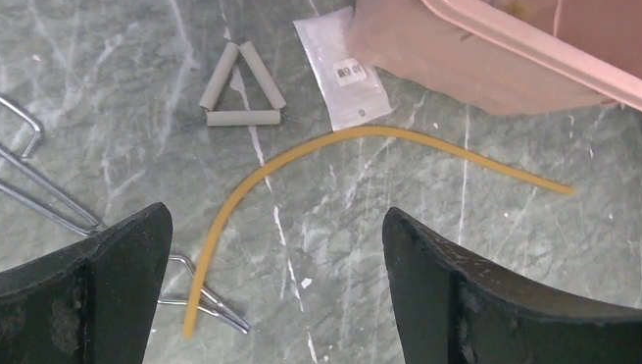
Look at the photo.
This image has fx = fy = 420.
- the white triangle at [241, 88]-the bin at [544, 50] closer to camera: The bin.
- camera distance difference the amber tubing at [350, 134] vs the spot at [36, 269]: 262 mm.
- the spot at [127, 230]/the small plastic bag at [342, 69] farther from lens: The small plastic bag at [342, 69].
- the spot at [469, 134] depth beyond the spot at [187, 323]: 111 mm.
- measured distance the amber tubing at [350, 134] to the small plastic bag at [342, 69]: 54 mm.
